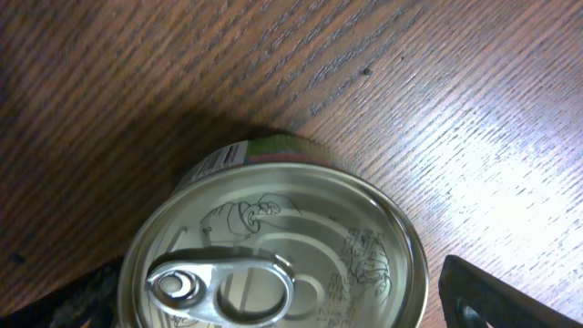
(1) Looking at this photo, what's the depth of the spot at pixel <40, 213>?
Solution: I'd say 9.8 cm.
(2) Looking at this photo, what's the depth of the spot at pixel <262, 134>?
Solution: I'd say 9.5 cm.
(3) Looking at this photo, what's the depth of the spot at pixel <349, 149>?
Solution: I'd say 9.8 cm.
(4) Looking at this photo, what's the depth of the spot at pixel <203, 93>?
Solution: I'd say 9.0 cm.
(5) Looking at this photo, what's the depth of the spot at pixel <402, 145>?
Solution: I'd say 9.9 cm.
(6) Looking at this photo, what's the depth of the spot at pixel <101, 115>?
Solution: I'd say 9.0 cm.
